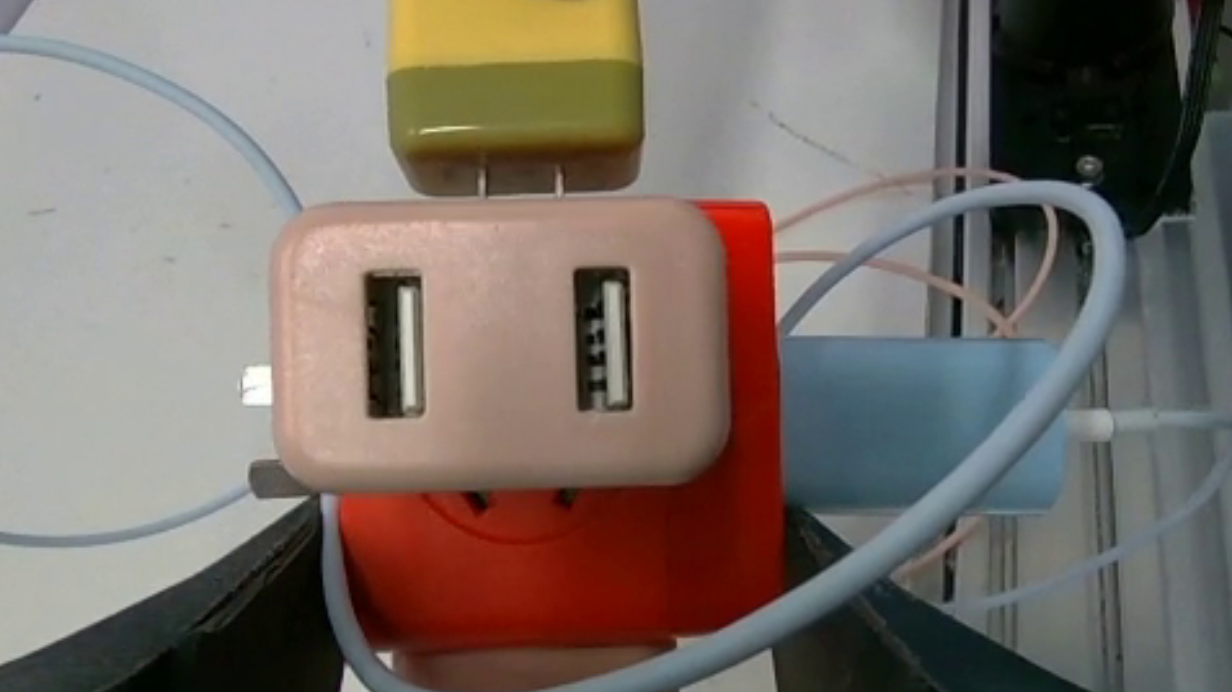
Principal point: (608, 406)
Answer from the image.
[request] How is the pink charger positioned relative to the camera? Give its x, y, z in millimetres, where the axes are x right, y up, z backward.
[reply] (-10, 5, -88)
